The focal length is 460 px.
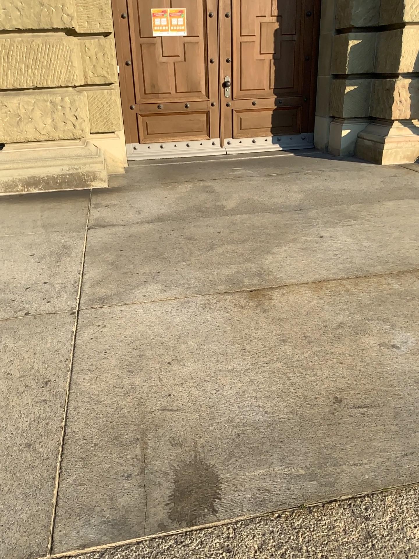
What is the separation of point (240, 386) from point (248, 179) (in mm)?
3394

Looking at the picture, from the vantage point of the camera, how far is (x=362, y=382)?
1.81 m

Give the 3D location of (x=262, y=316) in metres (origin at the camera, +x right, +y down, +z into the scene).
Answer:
(0.27, 0.22, 2.32)

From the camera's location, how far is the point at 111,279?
9.10 ft

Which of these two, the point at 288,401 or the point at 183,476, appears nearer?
the point at 183,476

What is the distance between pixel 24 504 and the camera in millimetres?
1345

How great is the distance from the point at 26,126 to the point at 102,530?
14.1 feet

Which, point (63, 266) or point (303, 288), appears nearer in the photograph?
point (303, 288)

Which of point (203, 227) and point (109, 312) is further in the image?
point (203, 227)

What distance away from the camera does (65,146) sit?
4.73 m

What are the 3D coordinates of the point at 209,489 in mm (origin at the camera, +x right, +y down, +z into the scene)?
(3, 640, 1375)

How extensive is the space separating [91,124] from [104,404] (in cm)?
384

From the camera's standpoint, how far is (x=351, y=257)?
9.71 ft

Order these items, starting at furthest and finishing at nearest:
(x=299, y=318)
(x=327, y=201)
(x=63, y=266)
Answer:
(x=327, y=201) → (x=63, y=266) → (x=299, y=318)

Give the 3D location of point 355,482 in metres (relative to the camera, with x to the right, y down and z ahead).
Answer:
(0.44, 0.62, 1.38)

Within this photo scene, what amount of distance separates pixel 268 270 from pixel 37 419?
160 centimetres

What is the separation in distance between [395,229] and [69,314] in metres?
2.38

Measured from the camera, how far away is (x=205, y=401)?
174 cm

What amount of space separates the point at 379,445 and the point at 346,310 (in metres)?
0.93

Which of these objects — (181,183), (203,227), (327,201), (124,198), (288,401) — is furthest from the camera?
(181,183)

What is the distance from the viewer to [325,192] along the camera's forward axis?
14.3 feet

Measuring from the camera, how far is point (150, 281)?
273 centimetres

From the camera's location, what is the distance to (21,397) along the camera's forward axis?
70.4 inches
